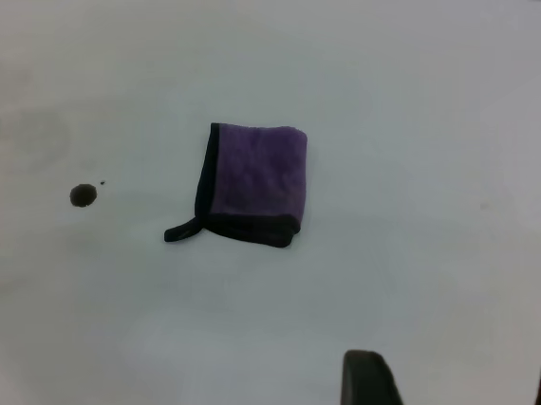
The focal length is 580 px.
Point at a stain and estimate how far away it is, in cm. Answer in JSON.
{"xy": [83, 193], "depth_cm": 57.5}
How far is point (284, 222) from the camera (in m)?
0.528
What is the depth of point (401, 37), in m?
0.669
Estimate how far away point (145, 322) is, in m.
0.504
